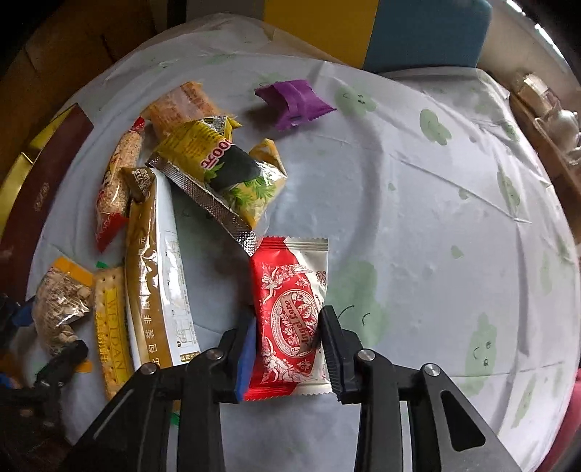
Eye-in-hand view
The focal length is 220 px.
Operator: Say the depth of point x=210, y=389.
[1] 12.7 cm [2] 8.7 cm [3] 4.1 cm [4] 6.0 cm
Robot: 4
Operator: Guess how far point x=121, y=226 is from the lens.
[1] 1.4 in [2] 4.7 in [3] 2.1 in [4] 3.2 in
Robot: 2
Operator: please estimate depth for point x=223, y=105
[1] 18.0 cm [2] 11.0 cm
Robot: 1
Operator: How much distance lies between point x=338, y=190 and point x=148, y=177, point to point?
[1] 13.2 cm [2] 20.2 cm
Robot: 1
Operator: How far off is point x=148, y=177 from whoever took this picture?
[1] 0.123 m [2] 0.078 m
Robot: 1
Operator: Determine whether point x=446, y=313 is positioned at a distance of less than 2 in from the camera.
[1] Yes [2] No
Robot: 2
